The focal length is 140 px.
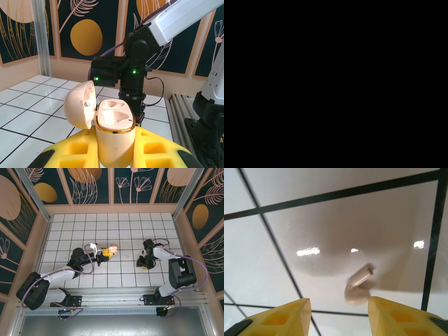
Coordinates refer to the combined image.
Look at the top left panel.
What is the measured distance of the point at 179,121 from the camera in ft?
1.684

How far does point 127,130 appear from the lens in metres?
0.066

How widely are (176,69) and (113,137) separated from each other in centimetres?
67.8

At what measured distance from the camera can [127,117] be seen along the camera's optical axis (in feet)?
0.248

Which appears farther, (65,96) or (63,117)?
(65,96)

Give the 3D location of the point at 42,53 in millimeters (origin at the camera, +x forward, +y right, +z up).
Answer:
(781, -390, 176)

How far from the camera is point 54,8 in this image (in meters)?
0.692

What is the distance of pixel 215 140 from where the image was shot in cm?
36.4

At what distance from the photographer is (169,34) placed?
0.268 meters

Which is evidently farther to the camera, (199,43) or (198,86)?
(198,86)

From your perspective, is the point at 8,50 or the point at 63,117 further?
the point at 8,50

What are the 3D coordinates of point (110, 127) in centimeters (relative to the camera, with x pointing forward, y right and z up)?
(6.6, 0.0, -2.1)

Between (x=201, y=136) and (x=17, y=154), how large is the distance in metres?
0.486

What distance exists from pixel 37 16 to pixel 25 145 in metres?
0.639

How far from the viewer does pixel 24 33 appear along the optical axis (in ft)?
2.173

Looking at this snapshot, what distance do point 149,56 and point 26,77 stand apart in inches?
26.80

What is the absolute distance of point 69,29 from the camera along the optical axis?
2.353 feet
